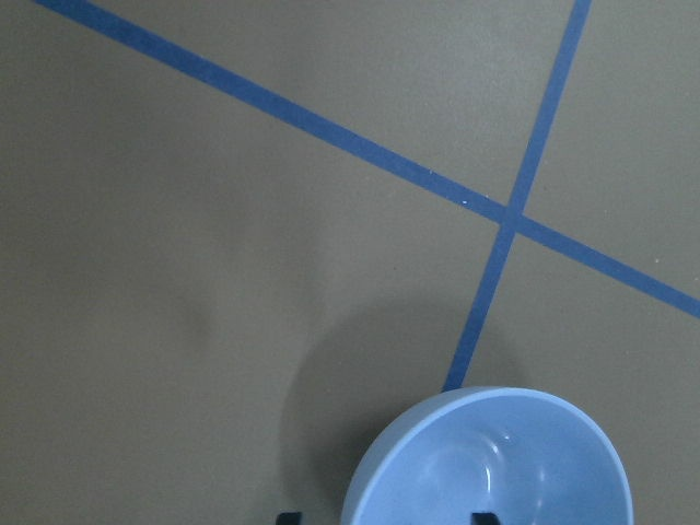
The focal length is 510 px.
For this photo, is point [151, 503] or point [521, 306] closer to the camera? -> Point [151, 503]
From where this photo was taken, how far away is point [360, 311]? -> ~249 mm
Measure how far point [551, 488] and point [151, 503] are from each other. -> ~189 mm
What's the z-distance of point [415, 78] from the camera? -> ~253 mm
